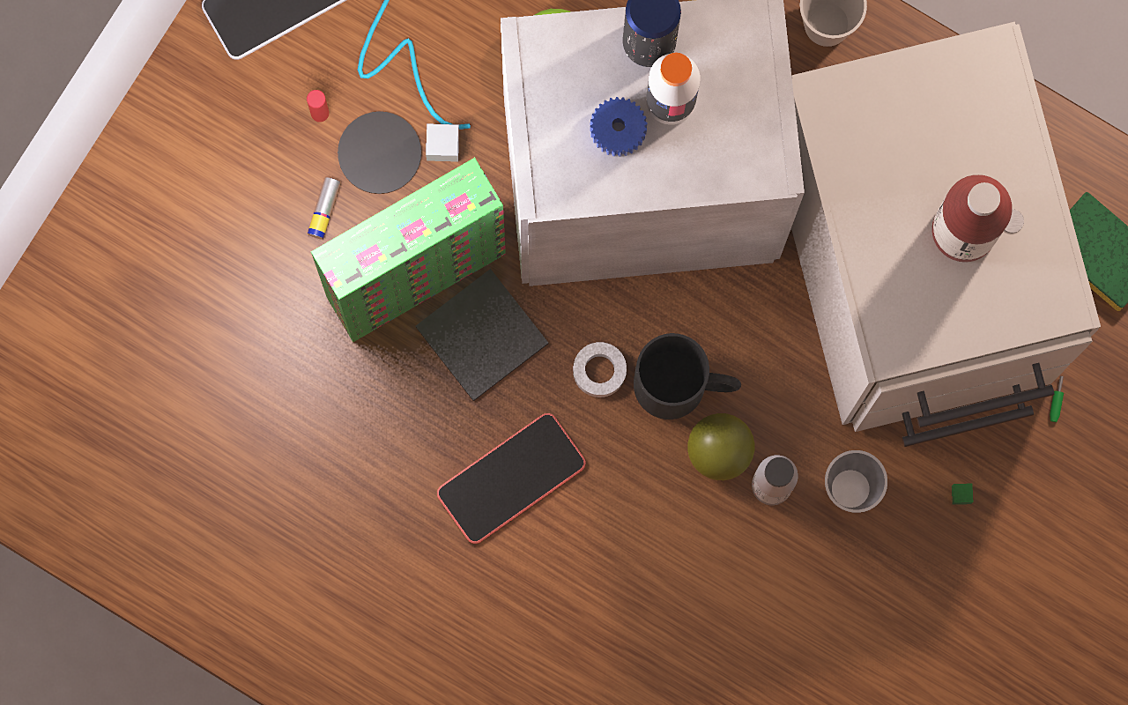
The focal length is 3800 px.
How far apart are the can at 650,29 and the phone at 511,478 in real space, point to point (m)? 0.6 m
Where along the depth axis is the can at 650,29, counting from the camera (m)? 3.6 m
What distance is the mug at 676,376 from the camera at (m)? 4.1 m
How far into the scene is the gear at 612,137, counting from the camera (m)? 3.7 m
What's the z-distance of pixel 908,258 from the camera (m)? 3.8 m
